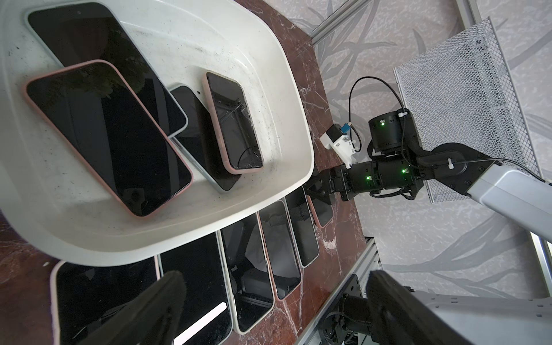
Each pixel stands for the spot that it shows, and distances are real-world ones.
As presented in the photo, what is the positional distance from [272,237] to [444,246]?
56.5 centimetres

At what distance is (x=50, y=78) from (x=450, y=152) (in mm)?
473

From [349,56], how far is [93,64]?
2.362 feet

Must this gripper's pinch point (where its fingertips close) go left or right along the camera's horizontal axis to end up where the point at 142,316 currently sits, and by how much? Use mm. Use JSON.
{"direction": "left", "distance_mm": 47}

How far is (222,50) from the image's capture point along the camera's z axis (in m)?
0.349

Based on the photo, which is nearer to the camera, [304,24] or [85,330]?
[85,330]

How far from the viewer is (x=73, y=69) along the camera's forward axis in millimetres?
182

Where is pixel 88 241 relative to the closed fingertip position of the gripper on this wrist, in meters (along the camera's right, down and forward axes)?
(-0.136, -0.003, 0.046)

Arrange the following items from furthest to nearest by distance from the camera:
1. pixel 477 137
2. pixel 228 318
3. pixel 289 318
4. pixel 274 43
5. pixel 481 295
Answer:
pixel 481 295 → pixel 477 137 → pixel 274 43 → pixel 289 318 → pixel 228 318

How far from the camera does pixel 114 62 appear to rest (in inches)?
8.21

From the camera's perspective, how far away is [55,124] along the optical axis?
0.171 metres

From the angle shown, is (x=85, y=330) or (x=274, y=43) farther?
(x=274, y=43)

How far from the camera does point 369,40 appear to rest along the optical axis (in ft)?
2.090

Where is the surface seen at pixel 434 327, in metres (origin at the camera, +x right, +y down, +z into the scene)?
(0.049, 0.045, 0.059)

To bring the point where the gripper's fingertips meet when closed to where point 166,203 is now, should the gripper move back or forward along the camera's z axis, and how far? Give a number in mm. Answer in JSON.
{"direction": "forward", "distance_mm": 122}

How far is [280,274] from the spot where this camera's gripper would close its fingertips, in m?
0.258

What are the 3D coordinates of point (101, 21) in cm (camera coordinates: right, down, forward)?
(-18.6, -15.1, 20.7)

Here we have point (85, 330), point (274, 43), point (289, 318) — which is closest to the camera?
point (85, 330)

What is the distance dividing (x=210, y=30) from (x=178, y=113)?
0.160 metres

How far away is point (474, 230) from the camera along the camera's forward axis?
0.524 metres

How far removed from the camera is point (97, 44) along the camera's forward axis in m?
0.202

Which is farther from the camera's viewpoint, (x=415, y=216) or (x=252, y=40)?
(x=415, y=216)

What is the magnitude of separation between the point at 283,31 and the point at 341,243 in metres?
0.582

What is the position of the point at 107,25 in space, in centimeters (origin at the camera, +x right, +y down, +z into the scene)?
(-18.2, -14.9, 20.9)

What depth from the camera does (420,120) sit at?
1.818ft

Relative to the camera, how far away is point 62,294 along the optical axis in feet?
0.516

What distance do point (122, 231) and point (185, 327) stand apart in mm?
119
